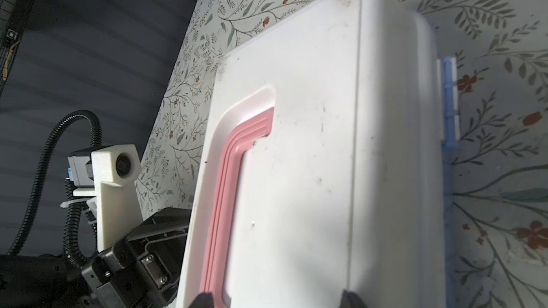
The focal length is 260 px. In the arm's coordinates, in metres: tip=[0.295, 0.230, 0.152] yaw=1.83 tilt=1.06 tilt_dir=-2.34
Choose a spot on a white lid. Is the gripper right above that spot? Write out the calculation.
White lid: pixel (302, 171)
Spot straight below the gripper: (309, 302)
Gap right in the image ≈ 0.001 m
Gap up in the image ≈ 0.052 m
Image right, in the arm's axes = (cos(yaw), sin(yaw)) = (cos(1.83), sin(1.83)) = (-0.256, 0.967)
Image up, in the arm's axes = (-sin(yaw), cos(yaw)) = (-0.967, -0.256)
Move = gap right × image right + gap up × image up = 0.001 × (-0.256, 0.967) + 0.052 × (-0.967, -0.256) = (-0.051, -0.012) m
Goal = tip + move = (0.295, 0.230) + (-0.051, -0.012) = (0.244, 0.218) m
Length of the move = √((-0.051)² + (-0.012)²) = 0.052 m
Lined up (within 0.02 m)? 0.052 ≥ 0.02, so no
